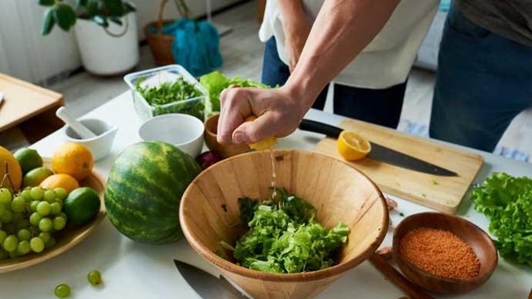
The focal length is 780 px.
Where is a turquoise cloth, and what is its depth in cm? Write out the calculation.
Location: (194, 45)
Edge pixels: (173, 22), (215, 67)
Size in the image = sqrt((215 - 173)^2 + (67 - 22)^2) = 62 px
True size: about 25.0 cm
Distance = focal length * true size / size in the image = 780 * 25.0 / 62 = 314.5 cm
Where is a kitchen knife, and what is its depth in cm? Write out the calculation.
Location: (381, 151)
Edge pixels: (300, 123), (456, 175)
Size in the image = sqrt((456 - 300)^2 + (175 - 123)^2) = 164 px
True size: about 29.5 cm
Distance = focal length * true size / size in the image = 780 * 29.5 / 164 = 140.3 cm
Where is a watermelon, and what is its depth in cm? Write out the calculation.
Location: (148, 191)
Edge pixels: (135, 240), (162, 142)
Size in the image = sqrt((162 - 135)^2 + (240 - 142)^2) = 102 px
True size: about 15.3 cm
Distance = focal length * true size / size in the image = 780 * 15.3 / 102 = 117.0 cm
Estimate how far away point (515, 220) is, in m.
1.19
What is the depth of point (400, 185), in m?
1.33
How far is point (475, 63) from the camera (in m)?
1.60
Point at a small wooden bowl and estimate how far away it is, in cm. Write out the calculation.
Location: (462, 232)
Edge pixels: (394, 237), (496, 265)
Size in the image = sqrt((496 - 394)^2 + (265 - 237)^2) = 106 px
True size: about 15.8 cm
Distance = focal length * true size / size in the image = 780 * 15.8 / 106 = 116.3 cm
